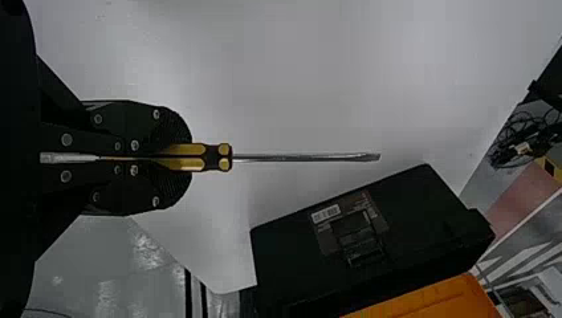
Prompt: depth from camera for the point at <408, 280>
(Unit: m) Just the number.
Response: 0.528

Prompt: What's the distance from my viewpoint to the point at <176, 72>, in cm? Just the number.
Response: 26.7

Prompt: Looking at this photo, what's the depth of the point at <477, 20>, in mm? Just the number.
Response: 306

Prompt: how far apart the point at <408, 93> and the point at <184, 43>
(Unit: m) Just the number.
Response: 0.270

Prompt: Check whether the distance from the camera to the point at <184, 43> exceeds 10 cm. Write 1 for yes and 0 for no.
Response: 1

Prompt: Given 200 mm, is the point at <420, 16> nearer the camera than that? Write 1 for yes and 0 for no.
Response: 0

